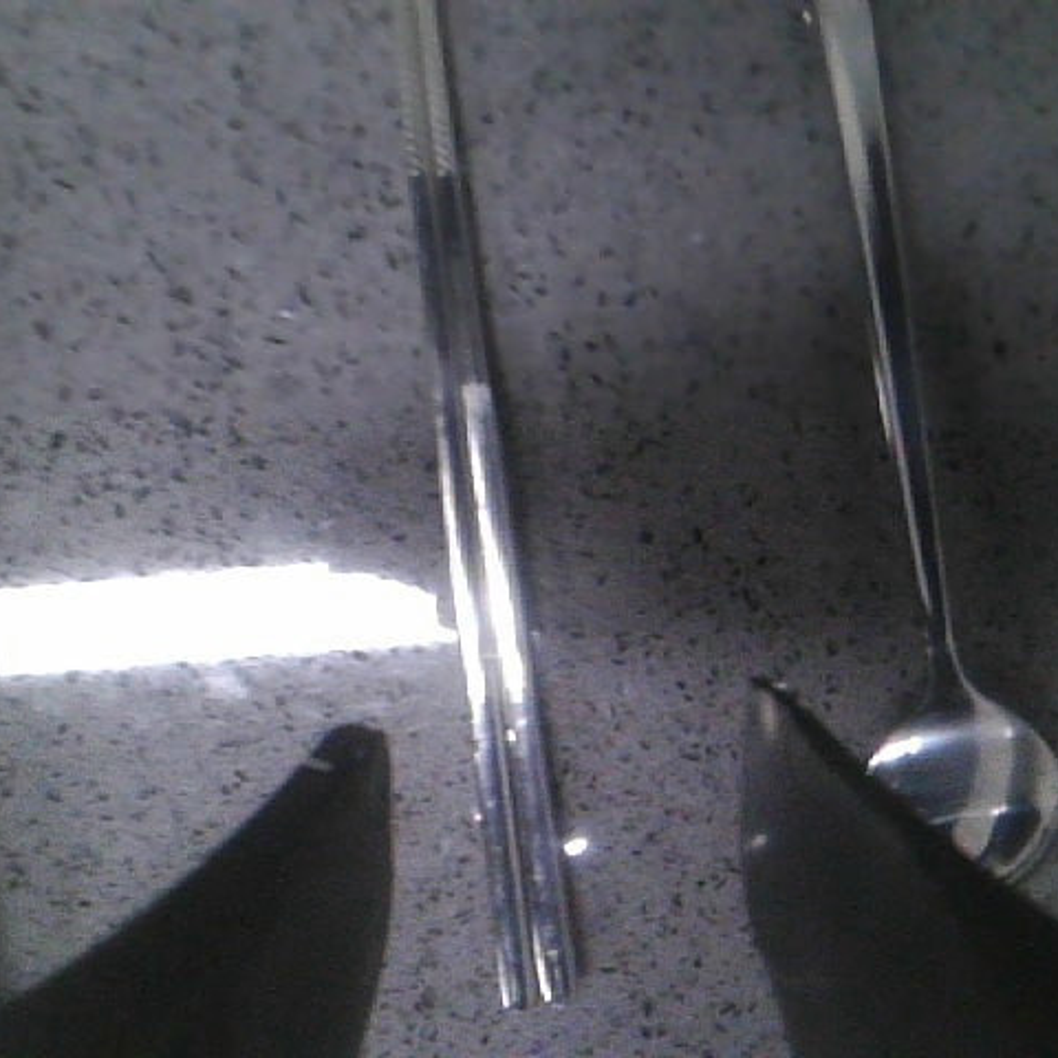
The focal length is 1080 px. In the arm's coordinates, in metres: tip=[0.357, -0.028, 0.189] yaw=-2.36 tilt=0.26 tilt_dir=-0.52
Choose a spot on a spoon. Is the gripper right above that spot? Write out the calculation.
Spoon: at (981, 776)
Spot straight below the gripper: (604, 633)
Error right in the picture ≈ 0.067 m
Error up in the picture ≈ -0.027 m
Picture right, in the arm's axes = (cos(yaw), sin(yaw)) = (cos(-2.36), sin(-2.36)) = (-0.710, -0.704)
Picture up, in the arm's axes = (-sin(yaw), cos(yaw)) = (0.704, -0.710)
Move = error right * picture right + error up * picture up = 0.067 * (-0.710, -0.704) + (-0.027) * (0.704, -0.710) = (-0.067, -0.028) m
New position = tip + move = (0.357, -0.028) + (-0.067, -0.028) = (0.290, -0.056) m
Length of the move = sqrt((-0.067)^2 + (-0.028)^2) = 0.073 m
Lined up (within 0.02 m)? 0.073 >= 0.02, so no
